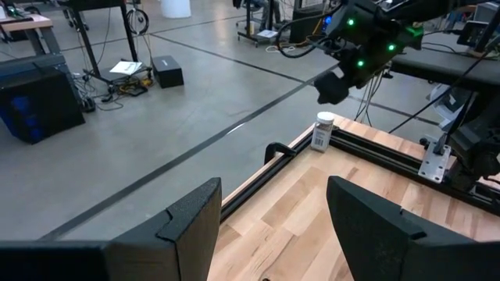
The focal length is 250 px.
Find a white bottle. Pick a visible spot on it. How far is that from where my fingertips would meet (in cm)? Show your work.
Where the fingertips would meet: at (275, 187), depth ≈ 11.0 cm
White bottle: at (323, 125), depth ≈ 67.2 cm
Forward = object depth - fingertip depth = 67.2 - 11.0 = 56.2 cm
Right of the fingertips ≈ 18.0 cm
Down from the fingertips ≈ -6.6 cm
Total distance = √(forward² + right² + down²) = √(56.2² + 18.0² + (-6.6)²) = 59.4 cm
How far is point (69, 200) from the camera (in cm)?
167.1
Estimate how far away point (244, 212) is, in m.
0.543
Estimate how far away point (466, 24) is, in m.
0.994
